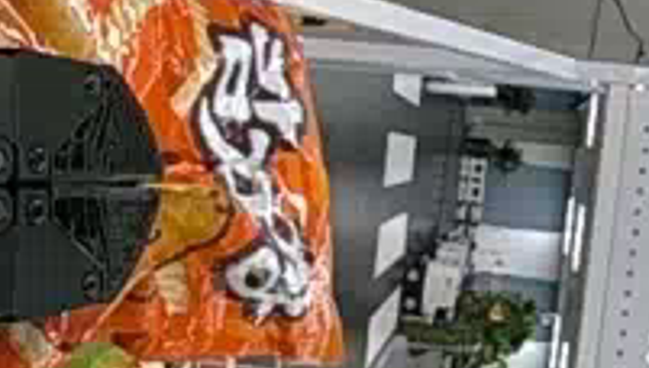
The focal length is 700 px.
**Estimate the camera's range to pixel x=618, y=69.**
53 cm

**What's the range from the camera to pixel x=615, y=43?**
208 cm

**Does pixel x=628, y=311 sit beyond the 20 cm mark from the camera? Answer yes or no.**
yes

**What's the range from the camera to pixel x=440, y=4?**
223 cm

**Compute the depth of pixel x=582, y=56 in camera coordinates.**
213 cm

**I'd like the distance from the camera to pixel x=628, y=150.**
53 cm

